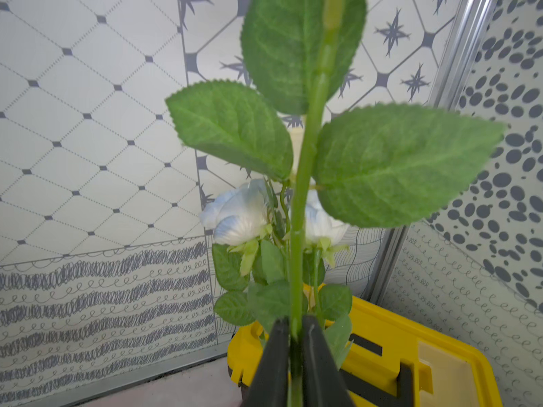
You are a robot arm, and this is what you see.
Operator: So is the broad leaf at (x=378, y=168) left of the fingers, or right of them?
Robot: Right.
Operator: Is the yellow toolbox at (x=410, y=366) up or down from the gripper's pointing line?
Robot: Down.
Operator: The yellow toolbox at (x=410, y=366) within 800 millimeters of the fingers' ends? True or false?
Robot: True.
